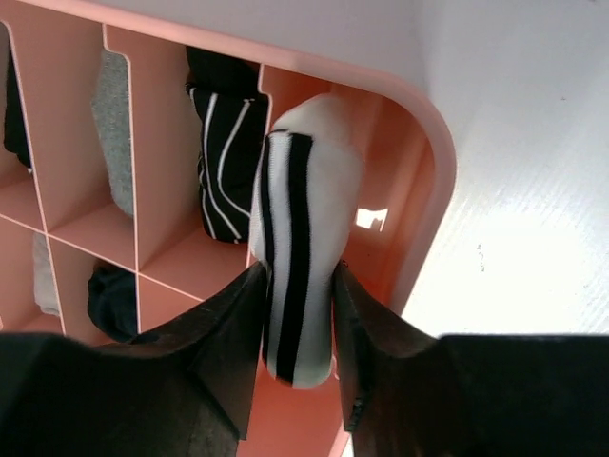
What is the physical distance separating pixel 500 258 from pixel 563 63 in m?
0.093

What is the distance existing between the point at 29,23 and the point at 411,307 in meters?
0.234

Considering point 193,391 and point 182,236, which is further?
point 182,236

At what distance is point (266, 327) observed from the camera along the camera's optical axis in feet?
0.442

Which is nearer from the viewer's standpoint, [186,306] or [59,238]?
[59,238]

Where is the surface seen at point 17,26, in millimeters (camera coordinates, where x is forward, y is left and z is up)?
(156, 124, 85)

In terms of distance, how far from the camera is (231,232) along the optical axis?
7.94 inches

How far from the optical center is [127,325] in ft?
0.770

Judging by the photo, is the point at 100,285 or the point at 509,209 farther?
the point at 100,285

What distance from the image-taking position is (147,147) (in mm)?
163

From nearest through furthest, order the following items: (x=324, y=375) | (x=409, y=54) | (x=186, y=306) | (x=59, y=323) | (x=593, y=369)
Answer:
(x=593, y=369) < (x=324, y=375) < (x=409, y=54) < (x=186, y=306) < (x=59, y=323)

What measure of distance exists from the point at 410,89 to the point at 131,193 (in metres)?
0.154

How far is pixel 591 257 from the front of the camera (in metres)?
0.176

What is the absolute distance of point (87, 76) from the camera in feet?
0.602

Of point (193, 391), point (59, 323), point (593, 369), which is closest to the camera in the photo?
point (593, 369)

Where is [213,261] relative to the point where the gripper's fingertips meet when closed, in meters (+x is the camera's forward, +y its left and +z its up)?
(0.054, 0.048, 0.000)

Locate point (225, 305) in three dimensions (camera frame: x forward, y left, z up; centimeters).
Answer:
(9.9, 2.3, -2.1)

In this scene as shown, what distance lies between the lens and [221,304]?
9.9 centimetres

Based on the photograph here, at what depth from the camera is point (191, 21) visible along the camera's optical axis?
194 millimetres

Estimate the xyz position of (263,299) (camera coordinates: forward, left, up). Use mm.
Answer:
(138, 18, -27)

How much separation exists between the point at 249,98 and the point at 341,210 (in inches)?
2.76

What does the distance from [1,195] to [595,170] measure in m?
0.313

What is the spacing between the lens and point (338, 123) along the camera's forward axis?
0.417ft

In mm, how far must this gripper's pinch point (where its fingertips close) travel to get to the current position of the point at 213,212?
69

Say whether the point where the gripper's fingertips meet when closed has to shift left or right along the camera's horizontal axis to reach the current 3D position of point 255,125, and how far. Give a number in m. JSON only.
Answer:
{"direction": "left", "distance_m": 0.019}

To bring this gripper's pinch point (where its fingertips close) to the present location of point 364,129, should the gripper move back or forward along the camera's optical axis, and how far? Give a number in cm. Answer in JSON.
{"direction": "forward", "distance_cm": 3.7}
